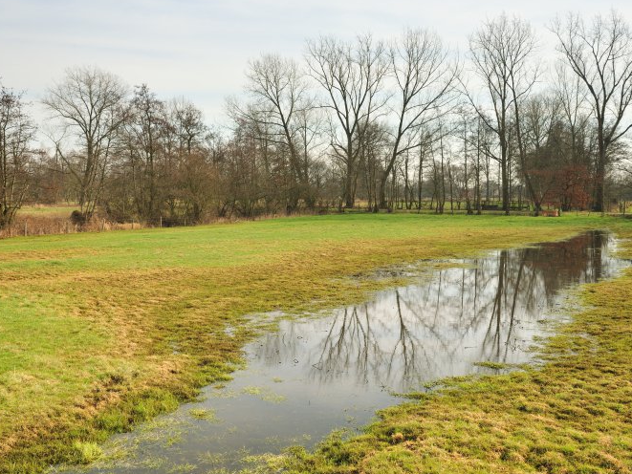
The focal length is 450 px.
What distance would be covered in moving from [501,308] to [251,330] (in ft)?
20.6

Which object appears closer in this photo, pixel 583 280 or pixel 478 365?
pixel 478 365

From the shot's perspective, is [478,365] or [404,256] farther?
[404,256]

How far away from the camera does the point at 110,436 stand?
17.9ft

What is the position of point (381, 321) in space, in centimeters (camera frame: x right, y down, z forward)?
(151, 193, 1027)

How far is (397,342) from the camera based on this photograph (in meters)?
8.85

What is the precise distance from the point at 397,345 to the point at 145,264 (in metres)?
12.2

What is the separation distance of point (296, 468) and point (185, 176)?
137ft

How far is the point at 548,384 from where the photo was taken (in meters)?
6.48

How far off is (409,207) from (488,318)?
57516 millimetres

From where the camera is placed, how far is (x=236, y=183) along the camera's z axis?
50.5 m

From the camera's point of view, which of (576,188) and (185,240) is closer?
(185,240)

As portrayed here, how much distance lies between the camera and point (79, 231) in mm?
33749

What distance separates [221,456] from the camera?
193 inches

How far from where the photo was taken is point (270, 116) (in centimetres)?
5928

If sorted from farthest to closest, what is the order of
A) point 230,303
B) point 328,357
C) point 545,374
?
point 230,303, point 328,357, point 545,374

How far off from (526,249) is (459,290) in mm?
10973

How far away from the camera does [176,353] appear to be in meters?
8.31

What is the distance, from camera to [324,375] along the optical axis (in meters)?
7.31

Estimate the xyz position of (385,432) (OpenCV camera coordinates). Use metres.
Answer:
(0.82, 2.29, 5.26)

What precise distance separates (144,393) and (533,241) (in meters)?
24.7

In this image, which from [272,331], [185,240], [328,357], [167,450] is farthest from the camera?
[185,240]

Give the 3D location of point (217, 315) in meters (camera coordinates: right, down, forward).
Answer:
(-2.36, 1.90, 10.91)
